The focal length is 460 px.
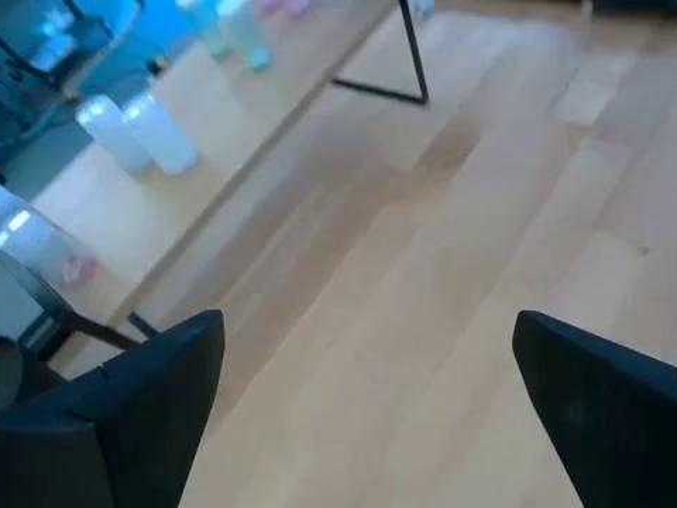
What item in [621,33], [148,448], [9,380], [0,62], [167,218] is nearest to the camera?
[148,448]

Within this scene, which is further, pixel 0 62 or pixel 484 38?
pixel 0 62

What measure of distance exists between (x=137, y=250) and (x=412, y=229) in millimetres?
259

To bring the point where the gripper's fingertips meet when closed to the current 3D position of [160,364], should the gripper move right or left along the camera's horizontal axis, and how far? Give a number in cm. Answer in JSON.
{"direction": "left", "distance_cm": 3.7}

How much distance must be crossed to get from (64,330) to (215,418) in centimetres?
24.3

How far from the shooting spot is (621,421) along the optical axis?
7.3 cm

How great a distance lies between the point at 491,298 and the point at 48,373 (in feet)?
1.366

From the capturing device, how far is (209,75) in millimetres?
460

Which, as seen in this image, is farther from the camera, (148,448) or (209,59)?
(209,59)

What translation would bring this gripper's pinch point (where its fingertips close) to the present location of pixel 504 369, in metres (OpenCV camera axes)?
(0.125, 0.072, 0.257)

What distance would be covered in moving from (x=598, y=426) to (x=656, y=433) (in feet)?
0.040

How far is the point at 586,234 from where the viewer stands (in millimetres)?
407

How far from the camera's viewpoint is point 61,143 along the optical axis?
246.2cm

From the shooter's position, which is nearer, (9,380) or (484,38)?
(9,380)

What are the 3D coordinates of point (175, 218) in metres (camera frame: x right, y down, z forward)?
(-0.130, -0.029, 0.359)

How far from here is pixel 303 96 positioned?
39.3 cm

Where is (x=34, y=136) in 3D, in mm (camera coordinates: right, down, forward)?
(-1788, -692, 2614)

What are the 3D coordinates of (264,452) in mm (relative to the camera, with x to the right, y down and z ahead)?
(-64, 170, 388)

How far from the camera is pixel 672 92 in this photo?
46.1 cm

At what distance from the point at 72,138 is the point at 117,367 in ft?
9.335

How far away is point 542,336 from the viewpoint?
9.4cm

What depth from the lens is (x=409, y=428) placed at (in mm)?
364

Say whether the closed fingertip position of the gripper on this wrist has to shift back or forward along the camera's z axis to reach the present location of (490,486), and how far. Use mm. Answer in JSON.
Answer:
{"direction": "forward", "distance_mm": 217}

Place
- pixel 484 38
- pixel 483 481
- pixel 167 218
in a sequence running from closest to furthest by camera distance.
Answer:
pixel 483 481, pixel 167 218, pixel 484 38

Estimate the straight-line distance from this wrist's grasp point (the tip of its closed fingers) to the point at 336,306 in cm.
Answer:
33.5

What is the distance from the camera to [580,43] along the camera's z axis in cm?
53.3

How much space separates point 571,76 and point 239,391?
486 mm
